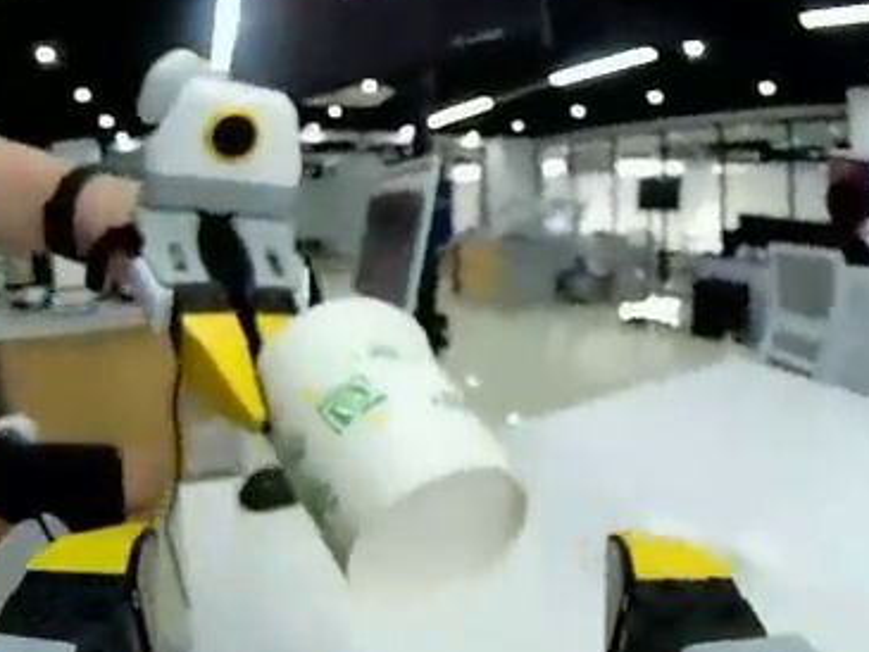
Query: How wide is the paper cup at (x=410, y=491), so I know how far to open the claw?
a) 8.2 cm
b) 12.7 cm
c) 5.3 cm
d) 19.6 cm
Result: c
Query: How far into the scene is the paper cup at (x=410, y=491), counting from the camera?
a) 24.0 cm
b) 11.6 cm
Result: b
